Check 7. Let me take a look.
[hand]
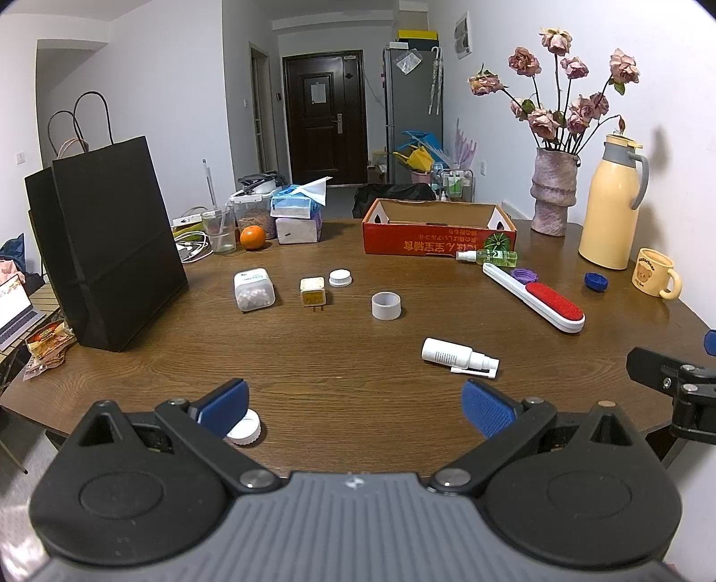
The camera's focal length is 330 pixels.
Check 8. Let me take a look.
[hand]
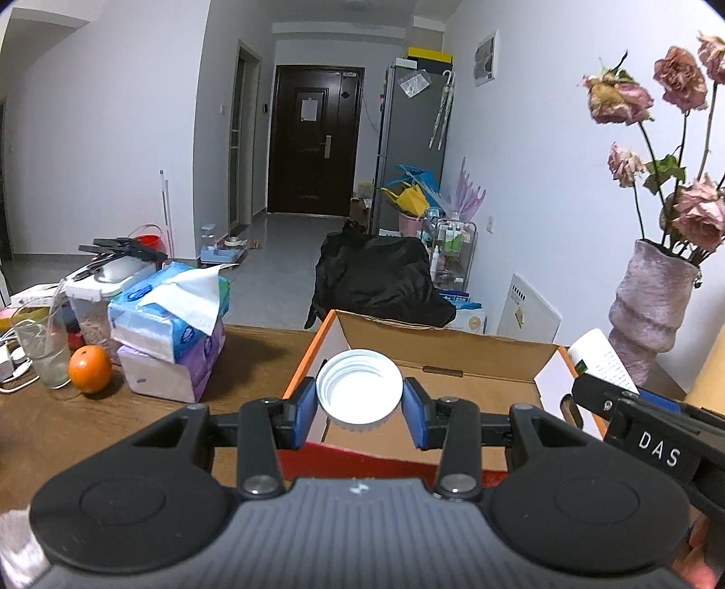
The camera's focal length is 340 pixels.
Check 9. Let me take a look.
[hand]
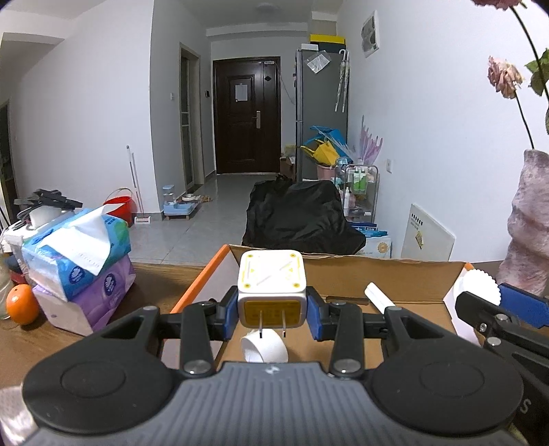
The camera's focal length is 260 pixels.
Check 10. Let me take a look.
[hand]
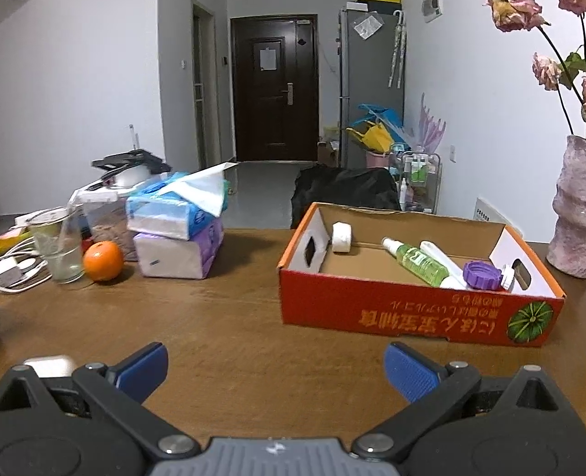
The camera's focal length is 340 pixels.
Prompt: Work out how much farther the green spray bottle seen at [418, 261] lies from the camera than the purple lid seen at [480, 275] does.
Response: about 9 cm

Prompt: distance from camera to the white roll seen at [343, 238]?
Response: about 51 cm

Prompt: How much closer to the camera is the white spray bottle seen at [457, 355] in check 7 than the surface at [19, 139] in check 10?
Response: 210 cm

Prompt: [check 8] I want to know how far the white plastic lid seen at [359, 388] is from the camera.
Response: about 15 cm

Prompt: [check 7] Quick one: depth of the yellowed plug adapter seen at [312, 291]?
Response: about 54 cm

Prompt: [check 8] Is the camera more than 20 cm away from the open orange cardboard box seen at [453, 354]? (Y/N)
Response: Y

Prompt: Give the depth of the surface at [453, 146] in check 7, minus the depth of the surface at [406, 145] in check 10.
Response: 45 cm

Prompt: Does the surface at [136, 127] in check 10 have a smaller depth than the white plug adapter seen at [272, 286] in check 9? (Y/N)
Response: N

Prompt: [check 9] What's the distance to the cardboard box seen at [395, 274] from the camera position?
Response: about 30 cm

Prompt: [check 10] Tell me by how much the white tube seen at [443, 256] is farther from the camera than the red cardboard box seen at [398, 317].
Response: about 14 cm

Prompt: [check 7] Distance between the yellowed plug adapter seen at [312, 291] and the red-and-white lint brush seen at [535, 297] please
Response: about 37 cm

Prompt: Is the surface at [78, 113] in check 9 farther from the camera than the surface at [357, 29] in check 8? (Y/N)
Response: N

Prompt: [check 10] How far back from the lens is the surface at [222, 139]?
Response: about 410 cm

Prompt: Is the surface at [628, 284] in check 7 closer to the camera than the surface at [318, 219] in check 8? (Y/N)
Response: Y

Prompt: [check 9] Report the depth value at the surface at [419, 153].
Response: about 113 cm

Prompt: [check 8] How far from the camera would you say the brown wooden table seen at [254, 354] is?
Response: about 46 cm

